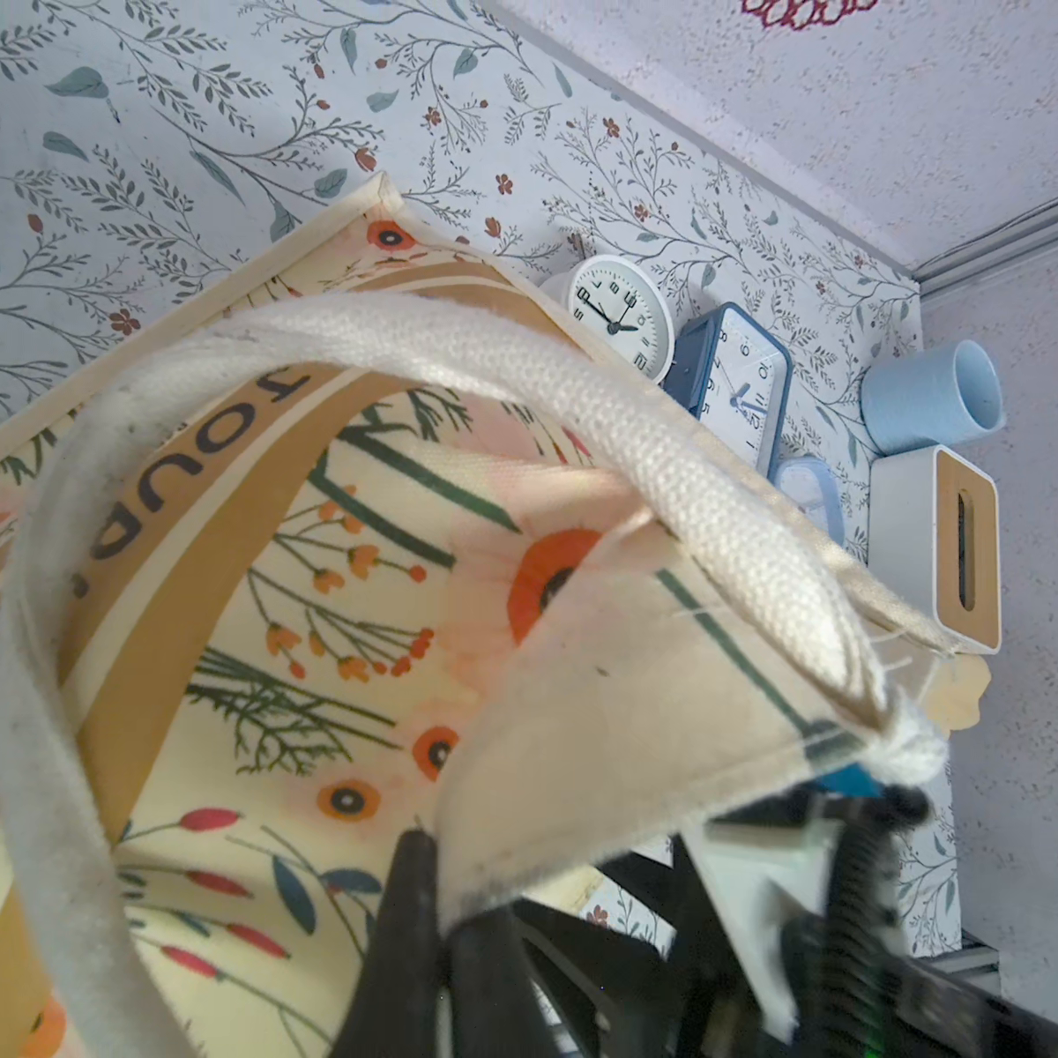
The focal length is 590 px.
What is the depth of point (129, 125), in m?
0.341
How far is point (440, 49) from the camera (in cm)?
44.1
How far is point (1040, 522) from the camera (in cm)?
65.8
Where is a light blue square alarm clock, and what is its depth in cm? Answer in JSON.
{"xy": [728, 380], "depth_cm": 48.6}
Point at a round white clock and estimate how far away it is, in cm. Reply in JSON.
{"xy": [610, 295], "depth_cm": 42.5}
